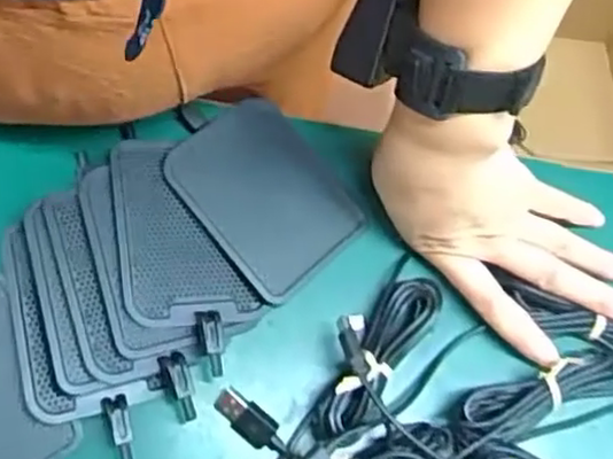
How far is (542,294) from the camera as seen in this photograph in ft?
1.414

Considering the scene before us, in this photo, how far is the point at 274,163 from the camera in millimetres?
438

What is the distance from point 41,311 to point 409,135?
196 mm

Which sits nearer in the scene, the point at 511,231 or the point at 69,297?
the point at 69,297

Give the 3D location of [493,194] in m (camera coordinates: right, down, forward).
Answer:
(0.094, -0.020, 0.410)

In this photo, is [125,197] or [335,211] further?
[335,211]

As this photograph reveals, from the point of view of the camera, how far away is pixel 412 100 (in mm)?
343

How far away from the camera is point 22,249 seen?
0.383 m

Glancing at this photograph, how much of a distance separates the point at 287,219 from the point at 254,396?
3.72 inches

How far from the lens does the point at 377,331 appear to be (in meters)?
0.412

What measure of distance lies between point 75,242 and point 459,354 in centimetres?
21.1

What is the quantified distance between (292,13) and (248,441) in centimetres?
20.9

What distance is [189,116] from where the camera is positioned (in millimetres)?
432

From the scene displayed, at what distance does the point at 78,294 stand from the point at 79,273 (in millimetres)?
10

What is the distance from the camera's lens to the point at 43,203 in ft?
1.264

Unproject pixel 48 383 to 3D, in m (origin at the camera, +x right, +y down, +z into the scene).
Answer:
(-0.124, 0.073, 0.374)

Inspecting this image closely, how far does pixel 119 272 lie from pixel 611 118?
0.856 m

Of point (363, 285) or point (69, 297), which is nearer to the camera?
point (69, 297)

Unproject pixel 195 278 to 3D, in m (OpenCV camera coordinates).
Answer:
(-0.057, 0.024, 0.398)

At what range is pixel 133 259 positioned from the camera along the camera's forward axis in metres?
0.391

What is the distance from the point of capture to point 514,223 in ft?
1.387
